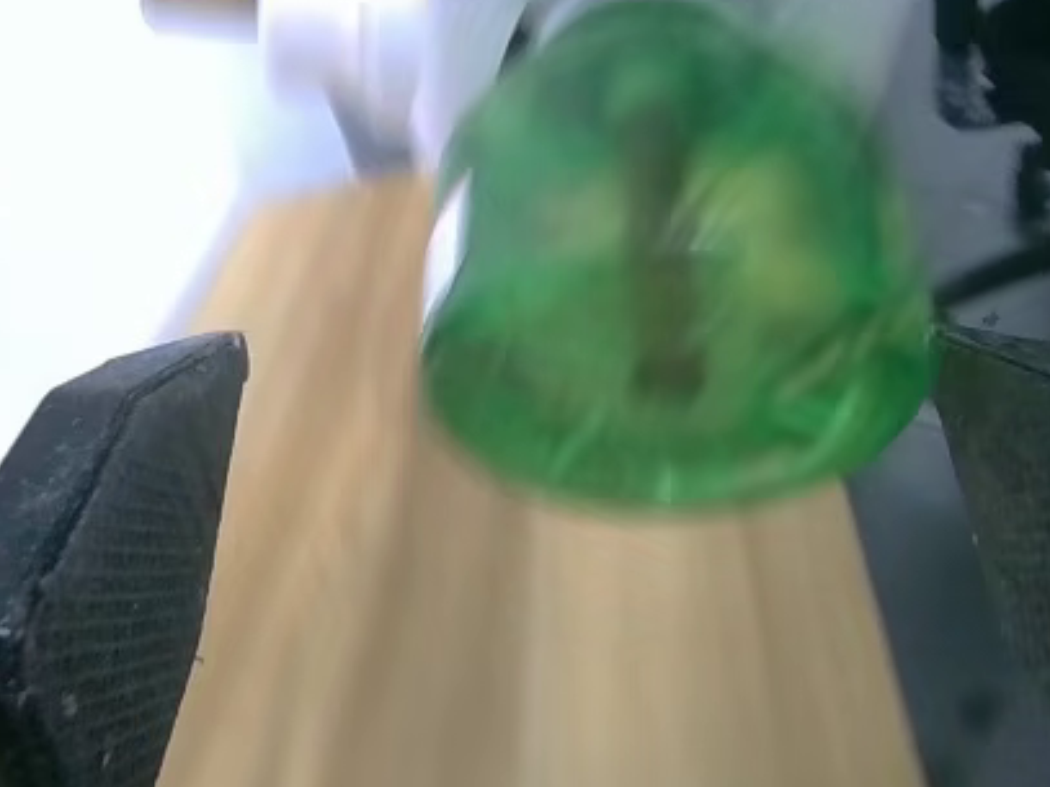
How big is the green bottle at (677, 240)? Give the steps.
True size ~ 5.2 cm
Edges: (677, 1), (677, 509)
Apparent size = 509 - 1 = 508 px
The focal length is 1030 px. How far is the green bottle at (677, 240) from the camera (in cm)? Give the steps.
Depth = focal length * true size / apparent size = 1030 * 5.2 / 508 = 10.5 cm
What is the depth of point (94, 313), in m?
0.461
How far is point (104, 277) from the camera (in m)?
0.475
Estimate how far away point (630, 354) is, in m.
0.096
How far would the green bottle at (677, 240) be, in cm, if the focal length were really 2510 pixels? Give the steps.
Depth = focal length * true size / apparent size = 2510 * 5.2 / 508 = 25.7 cm
